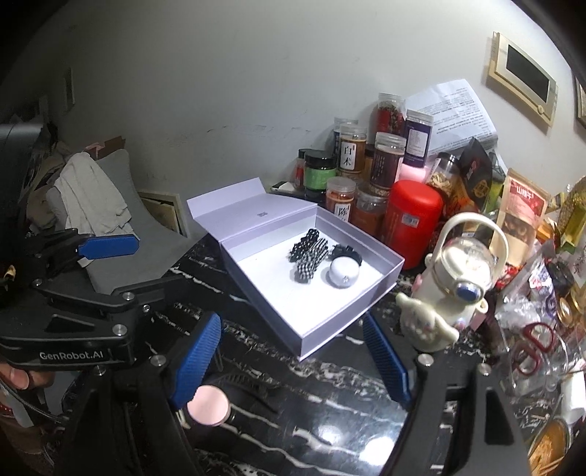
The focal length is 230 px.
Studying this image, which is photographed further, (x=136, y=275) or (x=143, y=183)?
(x=143, y=183)

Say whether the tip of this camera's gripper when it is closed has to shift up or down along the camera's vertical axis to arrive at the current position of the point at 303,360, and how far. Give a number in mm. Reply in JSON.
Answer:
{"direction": "down", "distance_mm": 105}

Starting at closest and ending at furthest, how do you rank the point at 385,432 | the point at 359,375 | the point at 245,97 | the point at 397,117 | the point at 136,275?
the point at 385,432
the point at 359,375
the point at 397,117
the point at 245,97
the point at 136,275

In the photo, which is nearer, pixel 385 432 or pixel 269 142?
pixel 385 432

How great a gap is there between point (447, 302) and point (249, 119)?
656mm

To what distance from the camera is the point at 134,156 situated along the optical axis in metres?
0.859

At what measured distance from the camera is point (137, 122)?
2.384 feet

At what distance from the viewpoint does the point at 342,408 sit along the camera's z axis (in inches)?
8.69

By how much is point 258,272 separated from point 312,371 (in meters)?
0.200

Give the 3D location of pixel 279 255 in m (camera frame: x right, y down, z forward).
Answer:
(-0.021, 0.004, 0.431)

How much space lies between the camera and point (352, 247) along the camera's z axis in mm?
432

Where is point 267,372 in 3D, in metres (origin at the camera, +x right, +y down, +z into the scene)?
(-0.029, 0.154, 0.261)

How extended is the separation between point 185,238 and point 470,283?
101.9 cm

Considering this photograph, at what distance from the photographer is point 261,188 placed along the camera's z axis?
2.095ft

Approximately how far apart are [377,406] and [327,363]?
0.091 meters

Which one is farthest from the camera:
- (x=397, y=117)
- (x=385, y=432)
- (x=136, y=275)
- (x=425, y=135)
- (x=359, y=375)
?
(x=136, y=275)

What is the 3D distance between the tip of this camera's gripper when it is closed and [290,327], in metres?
0.132

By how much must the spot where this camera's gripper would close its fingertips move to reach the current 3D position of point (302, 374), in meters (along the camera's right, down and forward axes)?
(0.014, 0.118, 0.131)

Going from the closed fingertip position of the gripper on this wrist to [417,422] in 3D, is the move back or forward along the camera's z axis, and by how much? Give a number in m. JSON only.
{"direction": "back", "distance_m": 0.086}

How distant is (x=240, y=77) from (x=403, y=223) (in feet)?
1.961

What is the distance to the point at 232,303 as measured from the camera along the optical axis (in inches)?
13.65

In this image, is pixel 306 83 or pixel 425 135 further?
pixel 306 83

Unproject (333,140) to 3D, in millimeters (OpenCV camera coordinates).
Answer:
(111, -296, 528)

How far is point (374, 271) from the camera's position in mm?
395

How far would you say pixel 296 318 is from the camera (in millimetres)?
325

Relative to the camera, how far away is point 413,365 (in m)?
0.070

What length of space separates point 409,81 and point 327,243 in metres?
0.442
